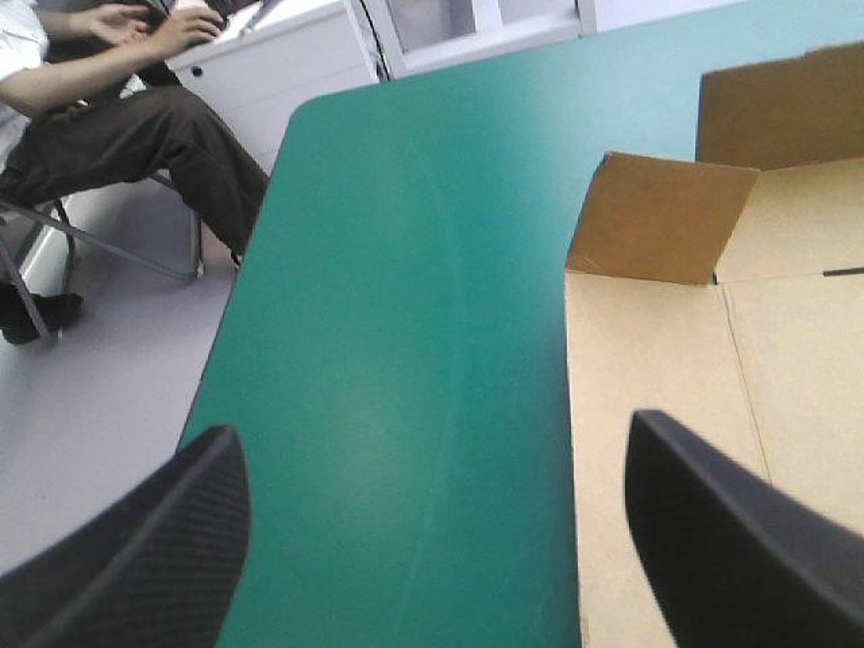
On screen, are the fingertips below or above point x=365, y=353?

below

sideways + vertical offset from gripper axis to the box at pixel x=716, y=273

185 mm to the right, then 69 mm down

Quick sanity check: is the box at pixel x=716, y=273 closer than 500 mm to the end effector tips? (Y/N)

Y

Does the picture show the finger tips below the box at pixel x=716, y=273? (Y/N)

Y

